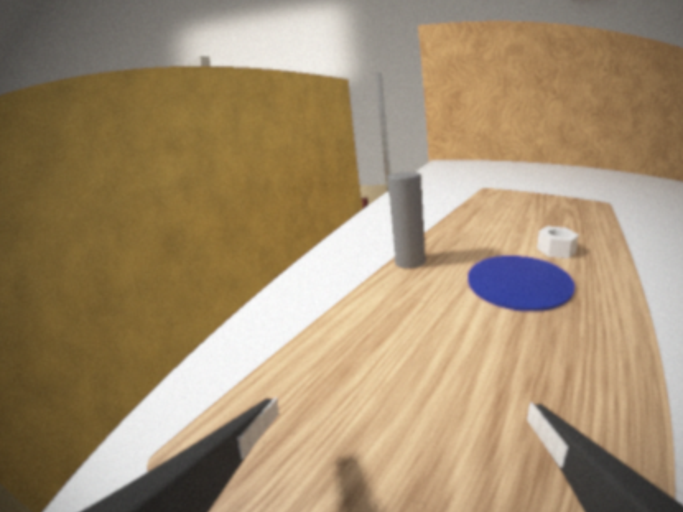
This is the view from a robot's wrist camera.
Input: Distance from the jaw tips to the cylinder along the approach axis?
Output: Looks like 16.9 centimetres.
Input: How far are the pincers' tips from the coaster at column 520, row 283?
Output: Distance is 17.8 centimetres.
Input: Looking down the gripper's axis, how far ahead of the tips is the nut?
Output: Around 19.0 centimetres forward.
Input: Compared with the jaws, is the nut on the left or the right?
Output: Pretty sure it's right.
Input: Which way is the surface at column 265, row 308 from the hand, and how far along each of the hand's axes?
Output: It's 12.1 centimetres to the left, 2.0 centimetres up and 14.0 centimetres forward.
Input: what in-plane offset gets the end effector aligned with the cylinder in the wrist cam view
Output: Shift 0.1 centimetres to the right and 9.7 centimetres up.
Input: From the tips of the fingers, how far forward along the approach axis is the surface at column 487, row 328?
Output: Around 9.8 centimetres to go.
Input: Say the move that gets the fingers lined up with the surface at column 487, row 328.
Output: Translate 5.8 centimetres to the right and 1.5 centimetres up.
